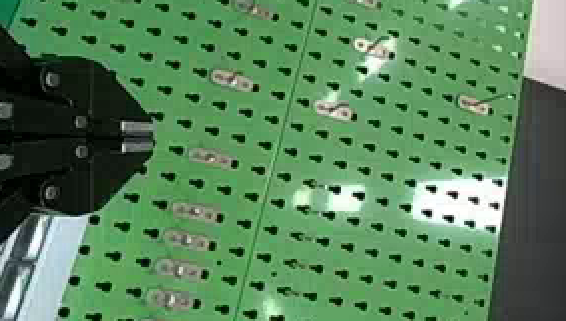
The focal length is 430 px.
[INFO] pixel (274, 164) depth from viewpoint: 80.9 centimeters
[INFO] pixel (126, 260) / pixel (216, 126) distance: 27.1 centimeters
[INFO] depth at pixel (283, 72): 84.2 centimeters
